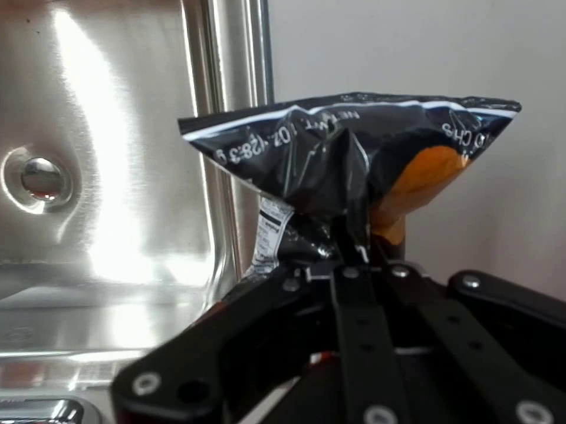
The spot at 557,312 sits 10.7 centimeters from the camera.
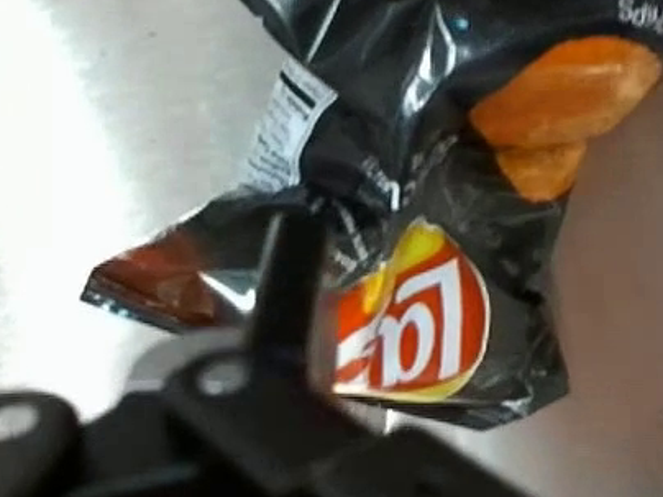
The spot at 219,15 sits 31.0 centimeters from the camera.
